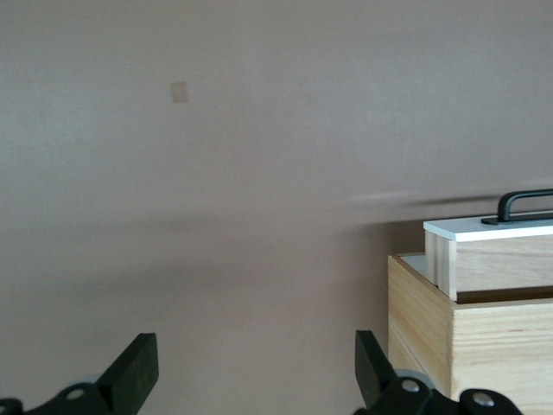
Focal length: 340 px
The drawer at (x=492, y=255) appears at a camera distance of 41 cm.
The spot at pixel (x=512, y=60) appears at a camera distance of 50 cm.
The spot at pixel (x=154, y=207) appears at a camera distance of 52 cm.
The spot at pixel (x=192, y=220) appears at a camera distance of 53 cm.
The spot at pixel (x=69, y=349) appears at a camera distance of 56 cm.
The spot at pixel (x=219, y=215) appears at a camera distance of 53 cm.
